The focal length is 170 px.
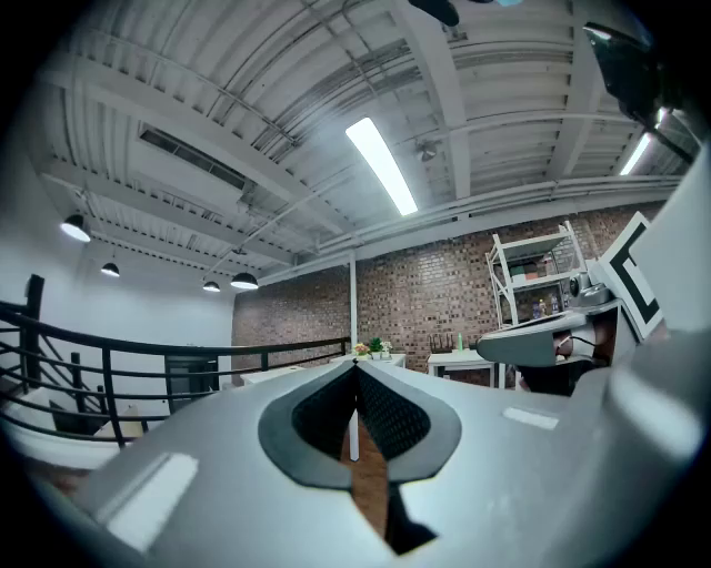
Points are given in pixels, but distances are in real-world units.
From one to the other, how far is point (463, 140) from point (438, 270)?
1710mm

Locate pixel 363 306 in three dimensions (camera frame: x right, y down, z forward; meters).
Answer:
(0.100, 0.447, 2.871)

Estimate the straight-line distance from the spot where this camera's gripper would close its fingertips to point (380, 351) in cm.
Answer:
194.9

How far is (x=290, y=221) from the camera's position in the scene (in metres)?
2.750

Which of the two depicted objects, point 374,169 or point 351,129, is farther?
point 374,169

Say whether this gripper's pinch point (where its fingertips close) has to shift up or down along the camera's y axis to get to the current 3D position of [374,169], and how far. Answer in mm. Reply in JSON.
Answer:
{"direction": "up", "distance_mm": 968}

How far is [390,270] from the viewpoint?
276.0 cm

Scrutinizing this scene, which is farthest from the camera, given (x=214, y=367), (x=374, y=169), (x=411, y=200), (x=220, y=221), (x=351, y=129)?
(x=214, y=367)

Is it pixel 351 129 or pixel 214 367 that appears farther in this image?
pixel 214 367

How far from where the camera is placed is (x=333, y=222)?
2.469m

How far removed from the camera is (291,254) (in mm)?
4003

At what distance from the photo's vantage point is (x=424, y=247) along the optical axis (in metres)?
2.537

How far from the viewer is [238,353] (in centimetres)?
127.3

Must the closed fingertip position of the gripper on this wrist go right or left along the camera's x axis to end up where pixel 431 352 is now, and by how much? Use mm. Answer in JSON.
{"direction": "right", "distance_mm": 974}

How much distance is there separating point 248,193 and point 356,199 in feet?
5.150

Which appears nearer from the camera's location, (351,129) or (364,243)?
(351,129)

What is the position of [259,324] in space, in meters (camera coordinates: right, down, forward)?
(-2.932, 1.300, 4.493)

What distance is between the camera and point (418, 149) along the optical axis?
1126mm

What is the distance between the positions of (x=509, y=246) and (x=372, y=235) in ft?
6.208

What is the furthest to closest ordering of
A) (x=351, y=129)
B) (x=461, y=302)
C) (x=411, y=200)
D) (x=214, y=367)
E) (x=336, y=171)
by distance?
(x=214, y=367) → (x=461, y=302) → (x=336, y=171) → (x=411, y=200) → (x=351, y=129)

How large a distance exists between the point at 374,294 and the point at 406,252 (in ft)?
2.872

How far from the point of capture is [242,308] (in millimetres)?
5116

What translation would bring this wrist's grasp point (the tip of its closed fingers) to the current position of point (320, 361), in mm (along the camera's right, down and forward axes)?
(-752, 1541, 2988)

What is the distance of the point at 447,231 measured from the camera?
94.75 inches

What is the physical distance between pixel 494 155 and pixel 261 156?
108.13 inches

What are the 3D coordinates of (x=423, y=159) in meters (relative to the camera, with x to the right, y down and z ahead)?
(0.554, -1.031, 1.181)

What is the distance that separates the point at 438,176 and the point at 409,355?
2562mm
